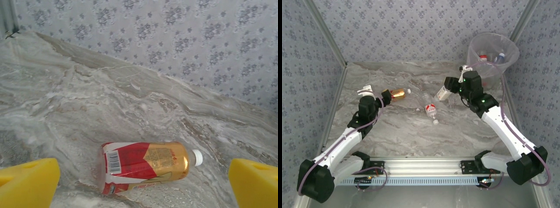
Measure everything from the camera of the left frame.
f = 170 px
**Question:** Measured side to side, is the amber bottle at x=145, y=167 larger than 4 cm?
(a) Yes
(b) No
**Answer:** (a)

